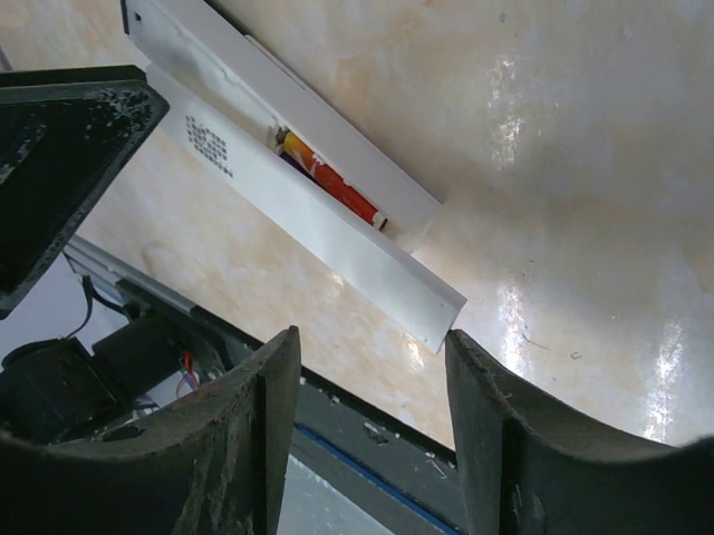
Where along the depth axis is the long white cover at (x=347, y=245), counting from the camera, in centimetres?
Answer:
15.2
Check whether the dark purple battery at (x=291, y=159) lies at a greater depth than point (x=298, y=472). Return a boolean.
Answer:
false
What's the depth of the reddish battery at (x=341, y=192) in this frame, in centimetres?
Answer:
16.1
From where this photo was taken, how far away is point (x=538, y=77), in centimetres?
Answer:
11.9
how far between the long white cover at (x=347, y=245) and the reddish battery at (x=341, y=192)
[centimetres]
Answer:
2.0
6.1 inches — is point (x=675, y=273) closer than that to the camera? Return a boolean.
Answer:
true
